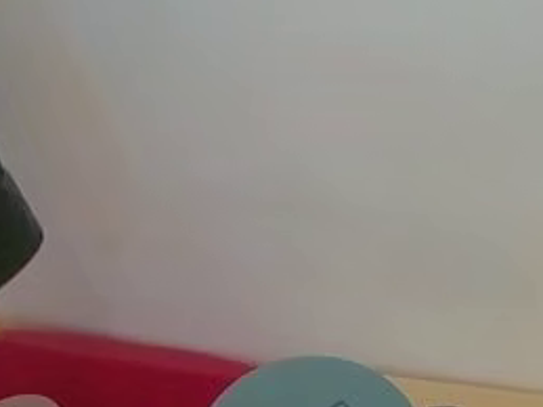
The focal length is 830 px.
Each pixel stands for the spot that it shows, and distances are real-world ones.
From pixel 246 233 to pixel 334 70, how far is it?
0.10m

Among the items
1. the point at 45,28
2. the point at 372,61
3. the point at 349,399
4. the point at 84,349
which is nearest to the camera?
the point at 349,399

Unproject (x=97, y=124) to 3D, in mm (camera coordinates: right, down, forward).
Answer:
(-83, -37, 399)

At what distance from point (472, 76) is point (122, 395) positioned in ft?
0.86

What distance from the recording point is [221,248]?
404mm

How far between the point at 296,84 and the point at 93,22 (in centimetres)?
9.8

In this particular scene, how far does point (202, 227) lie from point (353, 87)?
11.3 centimetres

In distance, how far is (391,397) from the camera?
6.51 inches

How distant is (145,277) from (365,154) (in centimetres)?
15.4

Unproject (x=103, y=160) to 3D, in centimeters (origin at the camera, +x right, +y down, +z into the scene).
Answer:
(-8.2, -2.1, 40.8)

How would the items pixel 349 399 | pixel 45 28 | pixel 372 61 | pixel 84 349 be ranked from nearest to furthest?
pixel 349 399, pixel 372 61, pixel 45 28, pixel 84 349

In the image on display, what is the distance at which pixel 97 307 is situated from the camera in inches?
18.30

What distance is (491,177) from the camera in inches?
12.68

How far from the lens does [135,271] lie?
438mm

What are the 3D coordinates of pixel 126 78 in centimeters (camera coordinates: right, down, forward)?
(-6.5, -5.6, 37.8)

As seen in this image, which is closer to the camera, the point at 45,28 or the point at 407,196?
the point at 407,196

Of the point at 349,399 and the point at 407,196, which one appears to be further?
the point at 407,196

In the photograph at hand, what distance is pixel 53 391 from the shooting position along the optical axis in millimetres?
471

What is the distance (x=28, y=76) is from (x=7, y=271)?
0.12 meters

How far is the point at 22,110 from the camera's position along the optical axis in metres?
0.41

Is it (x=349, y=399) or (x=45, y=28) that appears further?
(x=45, y=28)

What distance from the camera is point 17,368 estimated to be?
0.47m

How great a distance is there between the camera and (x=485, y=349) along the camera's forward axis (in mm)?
363
